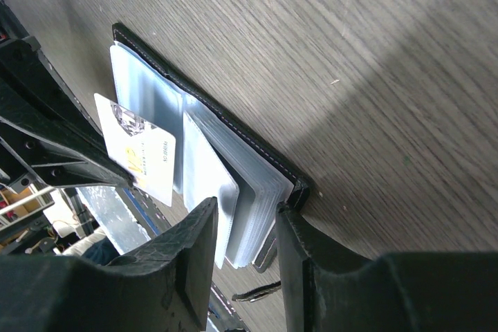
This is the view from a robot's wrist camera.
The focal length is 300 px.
The black folding wallet — depth? Report lengths in mm. Leave out the unit.

178

Tell me the along-axis distance from the gripper's tips to the white card near 140,143. Report lengths in mm. Leave out the unit.

48

Left/right offset of the white card near 140,143 with respect to the end effector? Report lengths in mm. Leave out the unit. Use signs: + is left.

+65

Figure out whether the black folding wallet lies left or right of the hand.

left

